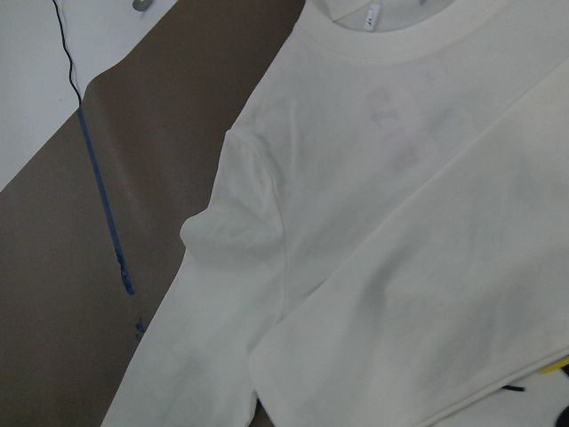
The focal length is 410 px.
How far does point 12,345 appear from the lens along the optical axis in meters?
0.562

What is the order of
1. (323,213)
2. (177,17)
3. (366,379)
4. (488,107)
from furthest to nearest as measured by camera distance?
(177,17) > (323,213) > (366,379) > (488,107)

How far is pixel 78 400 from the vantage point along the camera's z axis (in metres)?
0.477

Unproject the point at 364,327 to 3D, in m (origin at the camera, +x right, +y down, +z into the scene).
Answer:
(0.059, 0.086, 0.305)

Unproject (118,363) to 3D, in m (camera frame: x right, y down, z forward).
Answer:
(-0.181, 0.164, 0.445)

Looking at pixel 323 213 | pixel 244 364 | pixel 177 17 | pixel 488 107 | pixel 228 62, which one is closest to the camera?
pixel 488 107

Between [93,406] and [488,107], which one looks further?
[93,406]

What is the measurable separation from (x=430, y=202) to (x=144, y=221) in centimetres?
29.8

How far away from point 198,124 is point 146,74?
0.354 feet

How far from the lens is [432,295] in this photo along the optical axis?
0.281 meters

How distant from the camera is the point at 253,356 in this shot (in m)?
0.355

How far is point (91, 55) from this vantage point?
700 millimetres

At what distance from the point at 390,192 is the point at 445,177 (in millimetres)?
40

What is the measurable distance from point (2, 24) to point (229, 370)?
3.078ft

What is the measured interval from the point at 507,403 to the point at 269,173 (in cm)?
24.1

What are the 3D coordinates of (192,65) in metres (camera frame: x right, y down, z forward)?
(-0.096, -0.152, 0.425)

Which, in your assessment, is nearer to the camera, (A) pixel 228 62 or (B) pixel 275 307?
(B) pixel 275 307

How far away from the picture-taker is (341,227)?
1.056 feet

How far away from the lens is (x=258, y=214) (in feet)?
1.198

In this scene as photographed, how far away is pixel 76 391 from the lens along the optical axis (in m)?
0.480

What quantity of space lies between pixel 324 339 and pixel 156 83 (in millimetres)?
324

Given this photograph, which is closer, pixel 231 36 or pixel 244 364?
pixel 244 364

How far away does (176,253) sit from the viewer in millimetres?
414
